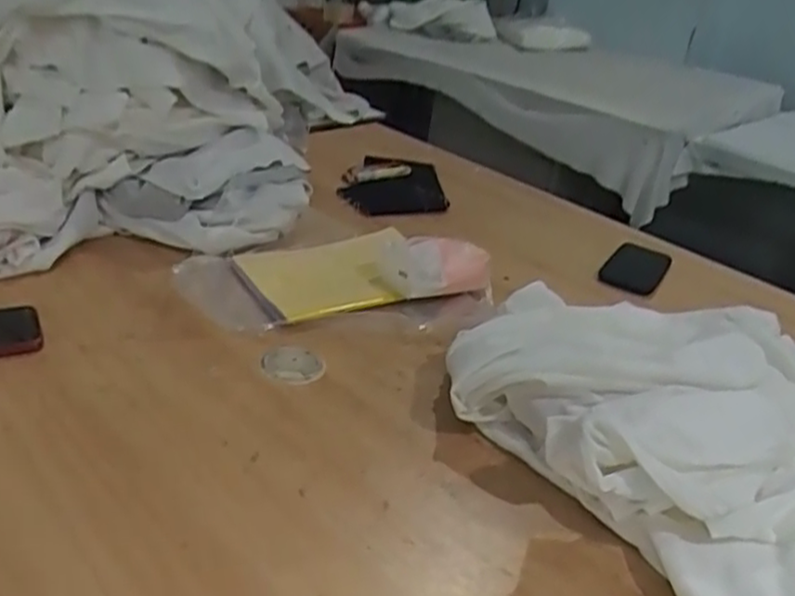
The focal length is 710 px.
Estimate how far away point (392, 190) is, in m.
1.127
